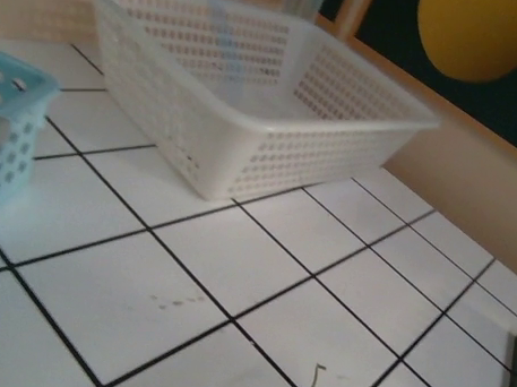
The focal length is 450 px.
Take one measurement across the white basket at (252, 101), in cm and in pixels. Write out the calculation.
True span ≈ 32.7 cm
Edges: (105, 73), (404, 143)
Span in pixels = √((404 − 105)² + (143 − 73)²) = 307 px
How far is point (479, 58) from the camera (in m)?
0.592
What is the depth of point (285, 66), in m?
0.635
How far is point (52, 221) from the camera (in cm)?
31.0
